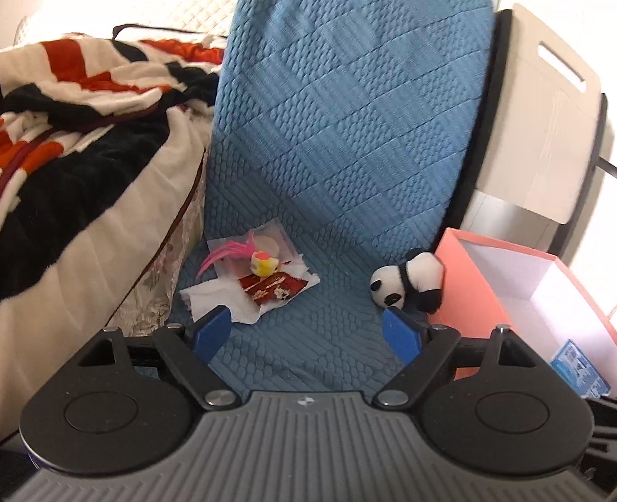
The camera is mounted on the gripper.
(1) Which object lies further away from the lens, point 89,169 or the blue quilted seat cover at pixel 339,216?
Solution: Farther: the blue quilted seat cover at pixel 339,216
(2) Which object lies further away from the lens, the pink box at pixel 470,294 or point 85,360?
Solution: Farther: the pink box at pixel 470,294
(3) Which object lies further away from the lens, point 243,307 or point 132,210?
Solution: Farther: point 243,307
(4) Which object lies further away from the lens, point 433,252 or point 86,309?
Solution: Farther: point 433,252
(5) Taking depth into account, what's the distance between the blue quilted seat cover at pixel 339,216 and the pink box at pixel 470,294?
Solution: 21.4cm or so.
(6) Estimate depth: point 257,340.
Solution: Roughly 30.8cm.
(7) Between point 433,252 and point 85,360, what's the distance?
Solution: Looks like 45.5cm.
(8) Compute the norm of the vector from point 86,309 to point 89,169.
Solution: roughly 13.3cm
